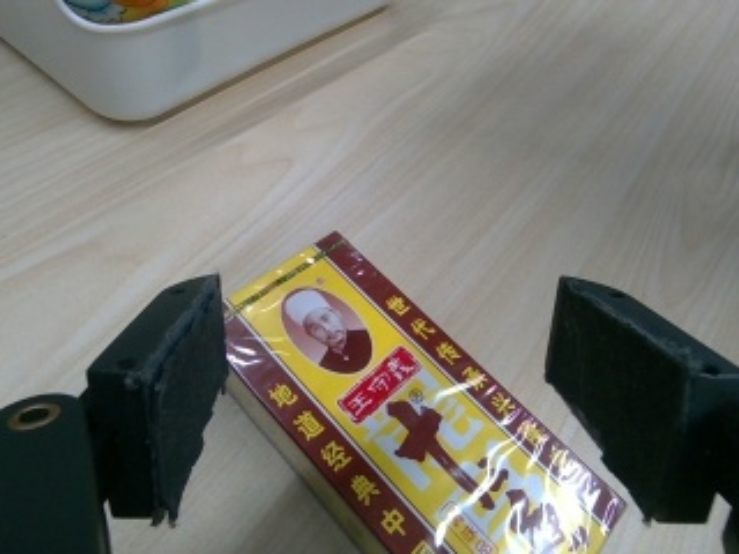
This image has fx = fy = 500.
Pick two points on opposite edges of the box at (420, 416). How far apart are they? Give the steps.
Physical size ≈ 6.0 cm
Endpoints: (333, 508), (473, 361)
Size in pixels = √((473 − 333)² + (508 − 361)²) = 203 px
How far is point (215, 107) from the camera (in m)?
0.24
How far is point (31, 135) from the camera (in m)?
0.21
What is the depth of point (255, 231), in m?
0.20
